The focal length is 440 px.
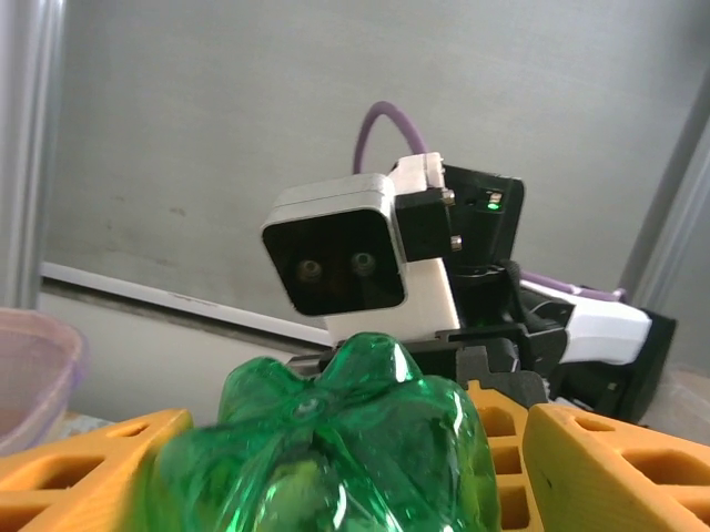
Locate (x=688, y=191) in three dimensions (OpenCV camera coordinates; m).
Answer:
(0.550, -0.122, 0.704)

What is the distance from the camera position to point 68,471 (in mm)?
72

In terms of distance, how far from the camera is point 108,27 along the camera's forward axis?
70.7 centimetres

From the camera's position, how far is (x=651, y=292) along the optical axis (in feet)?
2.420

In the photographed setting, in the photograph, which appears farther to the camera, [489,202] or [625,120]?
[625,120]

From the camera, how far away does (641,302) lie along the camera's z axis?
751 millimetres

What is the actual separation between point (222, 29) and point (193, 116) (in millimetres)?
147

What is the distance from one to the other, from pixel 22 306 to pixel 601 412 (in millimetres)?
874

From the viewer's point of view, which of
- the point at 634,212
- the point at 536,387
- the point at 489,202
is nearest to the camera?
the point at 536,387

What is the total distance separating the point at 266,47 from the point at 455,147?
0.352 m

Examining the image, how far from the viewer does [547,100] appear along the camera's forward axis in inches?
28.06

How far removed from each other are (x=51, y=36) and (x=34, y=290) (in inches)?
16.60

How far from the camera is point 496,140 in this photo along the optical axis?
2.397 feet

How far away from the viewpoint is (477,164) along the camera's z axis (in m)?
0.741

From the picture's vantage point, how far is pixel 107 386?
866 millimetres

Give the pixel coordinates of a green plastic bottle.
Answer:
(322, 443)

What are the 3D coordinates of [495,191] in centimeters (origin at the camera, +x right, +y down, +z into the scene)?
(7.2, -3.7, 21.7)

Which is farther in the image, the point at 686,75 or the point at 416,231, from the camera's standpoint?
the point at 686,75
